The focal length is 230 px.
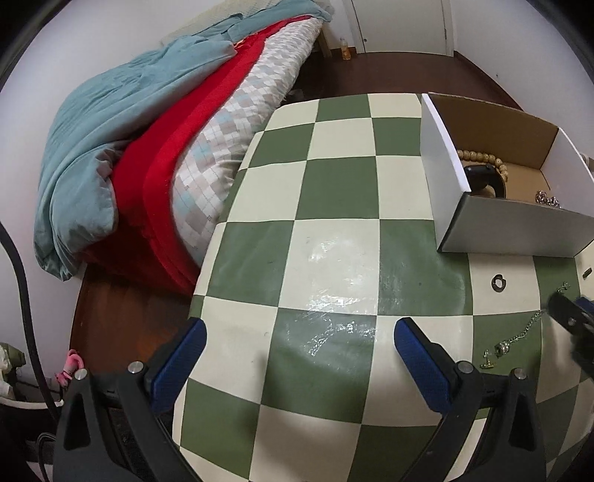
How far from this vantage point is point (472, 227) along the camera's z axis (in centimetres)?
11.7

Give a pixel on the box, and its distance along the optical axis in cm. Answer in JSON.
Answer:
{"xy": [446, 178], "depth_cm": 12.3}

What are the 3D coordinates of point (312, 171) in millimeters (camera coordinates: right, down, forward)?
(14, -85, 231)

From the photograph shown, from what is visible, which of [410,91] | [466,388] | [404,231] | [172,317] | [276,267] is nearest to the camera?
[466,388]

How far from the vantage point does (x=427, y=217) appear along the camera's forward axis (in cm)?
17.1

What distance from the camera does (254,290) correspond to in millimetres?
190

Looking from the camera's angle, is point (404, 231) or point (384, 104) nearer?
point (404, 231)

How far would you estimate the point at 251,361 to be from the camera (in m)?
0.163

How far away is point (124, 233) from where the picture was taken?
13.06 inches

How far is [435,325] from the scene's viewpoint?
13.5 centimetres

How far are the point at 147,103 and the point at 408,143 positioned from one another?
546 millimetres

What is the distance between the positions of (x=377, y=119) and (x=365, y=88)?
120.6cm

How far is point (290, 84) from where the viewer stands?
0.487 meters

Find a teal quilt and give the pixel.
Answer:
(110, 122)

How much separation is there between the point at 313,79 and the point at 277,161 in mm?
1550

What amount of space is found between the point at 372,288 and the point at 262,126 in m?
0.288

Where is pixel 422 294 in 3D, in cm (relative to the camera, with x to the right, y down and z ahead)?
(9.0, 3.1, 14.8)

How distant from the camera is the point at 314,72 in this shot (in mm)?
1371

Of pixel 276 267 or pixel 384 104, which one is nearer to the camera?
pixel 276 267
